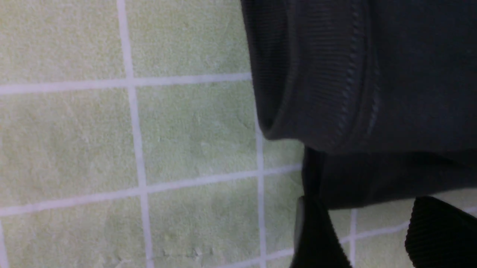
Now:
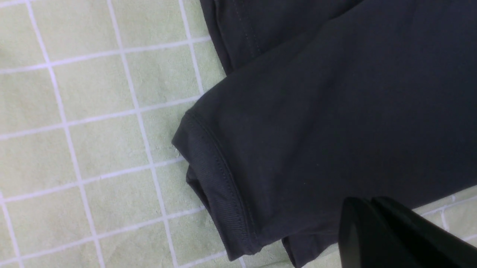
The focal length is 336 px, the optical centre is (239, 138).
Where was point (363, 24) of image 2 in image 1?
out of view
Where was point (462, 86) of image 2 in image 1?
out of view
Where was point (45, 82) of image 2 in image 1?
out of view
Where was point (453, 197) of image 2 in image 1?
out of view
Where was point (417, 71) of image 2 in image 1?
out of view
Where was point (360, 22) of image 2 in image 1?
out of view
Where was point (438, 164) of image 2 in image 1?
out of view
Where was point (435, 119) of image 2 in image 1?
out of view
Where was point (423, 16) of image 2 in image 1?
out of view
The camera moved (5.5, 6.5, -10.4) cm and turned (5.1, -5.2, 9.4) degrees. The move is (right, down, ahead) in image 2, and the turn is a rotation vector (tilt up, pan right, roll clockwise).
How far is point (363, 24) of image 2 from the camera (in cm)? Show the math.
Match in image 1: out of view, so can't triangulate
Depth ≈ 23.7 cm
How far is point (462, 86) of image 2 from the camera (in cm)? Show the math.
Match in image 1: out of view, so can't triangulate
Depth ≈ 27.0 cm
